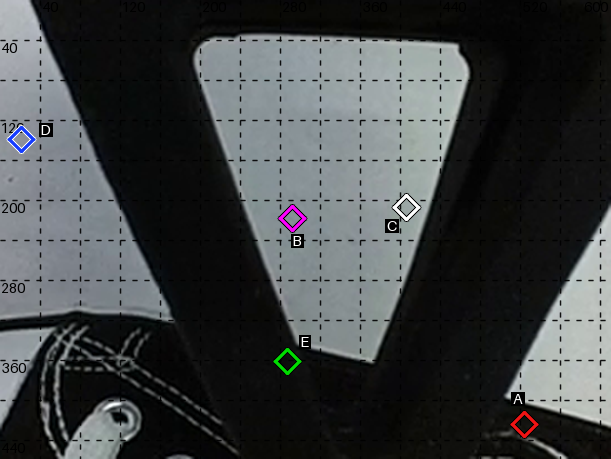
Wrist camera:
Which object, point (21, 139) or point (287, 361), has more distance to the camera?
point (21, 139)
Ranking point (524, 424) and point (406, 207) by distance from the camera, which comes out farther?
point (406, 207)
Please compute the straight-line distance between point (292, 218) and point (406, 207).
around 3.0 centimeters
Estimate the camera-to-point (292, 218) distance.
around 19.5 centimeters
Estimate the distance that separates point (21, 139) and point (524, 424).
around 19.7 centimeters
